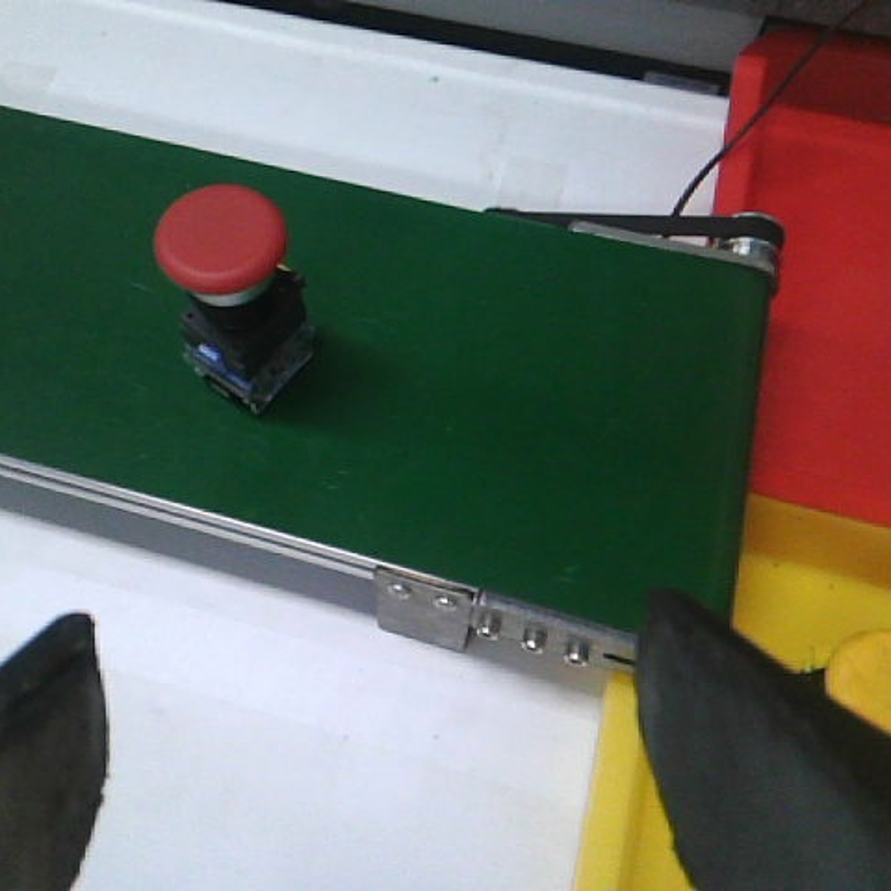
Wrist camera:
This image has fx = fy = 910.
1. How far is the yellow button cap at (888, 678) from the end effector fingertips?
8.5 in away.
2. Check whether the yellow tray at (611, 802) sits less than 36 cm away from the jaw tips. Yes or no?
yes
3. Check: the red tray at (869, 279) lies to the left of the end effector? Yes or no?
no
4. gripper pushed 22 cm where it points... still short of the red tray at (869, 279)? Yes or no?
yes
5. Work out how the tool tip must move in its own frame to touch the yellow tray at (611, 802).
It's 3.0 in right, 5.8 in down and 5.5 in forward.
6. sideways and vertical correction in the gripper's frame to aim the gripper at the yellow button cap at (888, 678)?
You'd move 5.8 in right and 3.6 in down.
